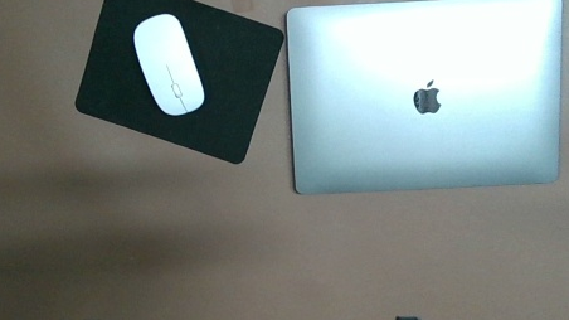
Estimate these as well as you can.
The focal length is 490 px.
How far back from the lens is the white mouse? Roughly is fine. about 532 millimeters
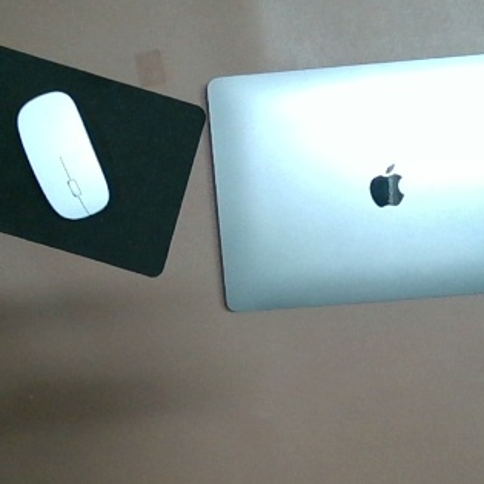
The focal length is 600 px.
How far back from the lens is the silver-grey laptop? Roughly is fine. about 535 millimeters
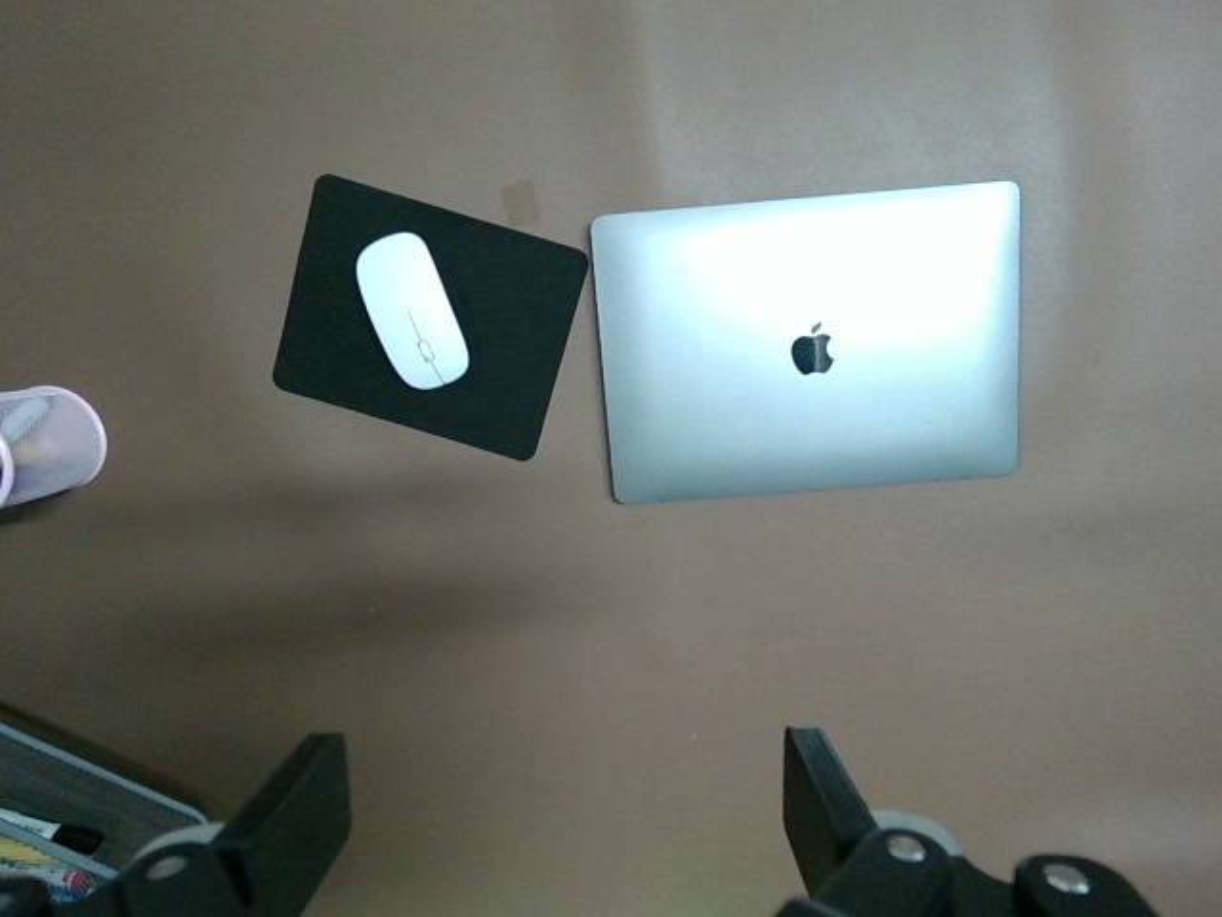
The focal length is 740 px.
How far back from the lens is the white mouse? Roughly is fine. about 523 millimeters
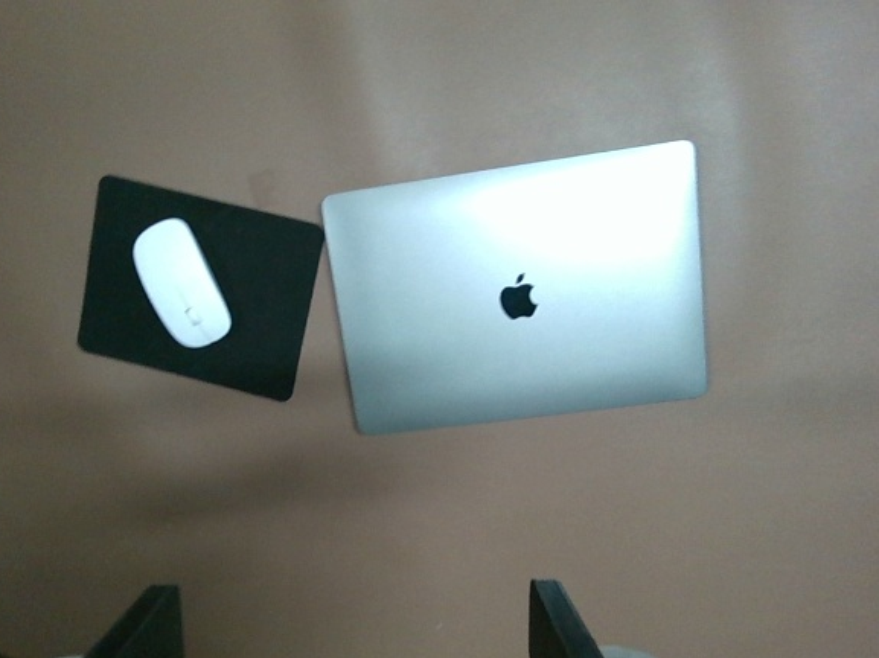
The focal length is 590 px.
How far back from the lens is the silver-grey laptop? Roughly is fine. about 496 millimeters
